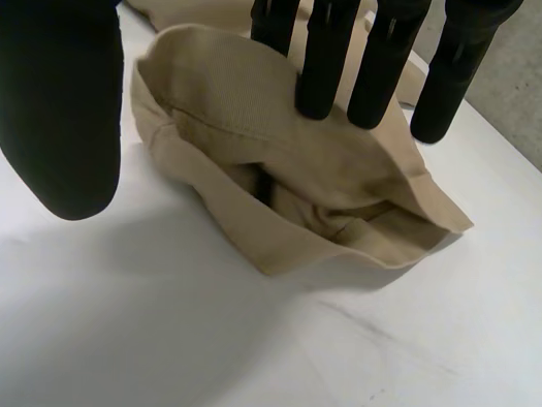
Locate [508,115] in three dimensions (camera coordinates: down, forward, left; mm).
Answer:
(-126, 581, -340)

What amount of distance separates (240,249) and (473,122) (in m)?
0.459

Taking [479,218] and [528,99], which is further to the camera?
[528,99]

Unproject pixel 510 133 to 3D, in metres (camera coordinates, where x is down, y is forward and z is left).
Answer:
(-0.100, 0.583, -0.344)

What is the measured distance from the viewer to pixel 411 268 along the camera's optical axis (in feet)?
0.893

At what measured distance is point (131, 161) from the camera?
0.230 m

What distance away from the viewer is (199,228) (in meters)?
0.220

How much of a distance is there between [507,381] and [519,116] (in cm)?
44.5

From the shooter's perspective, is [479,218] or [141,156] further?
[479,218]

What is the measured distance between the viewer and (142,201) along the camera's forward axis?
21.6cm

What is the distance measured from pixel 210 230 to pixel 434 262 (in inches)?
6.39

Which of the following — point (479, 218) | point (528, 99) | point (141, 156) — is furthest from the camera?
point (528, 99)

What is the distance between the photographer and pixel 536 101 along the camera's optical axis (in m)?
0.553

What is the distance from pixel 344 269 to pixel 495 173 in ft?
1.033

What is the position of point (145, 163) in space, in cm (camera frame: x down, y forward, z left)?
(-2.3, 23.2, 7.2)

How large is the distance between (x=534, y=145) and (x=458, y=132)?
0.149 metres

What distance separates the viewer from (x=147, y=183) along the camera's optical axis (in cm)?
22.4

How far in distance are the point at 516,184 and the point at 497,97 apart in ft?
0.587

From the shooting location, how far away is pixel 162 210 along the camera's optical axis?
0.217 metres

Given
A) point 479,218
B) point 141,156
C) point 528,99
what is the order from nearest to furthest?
1. point 141,156
2. point 479,218
3. point 528,99

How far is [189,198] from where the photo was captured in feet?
0.754

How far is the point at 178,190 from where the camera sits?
0.230m
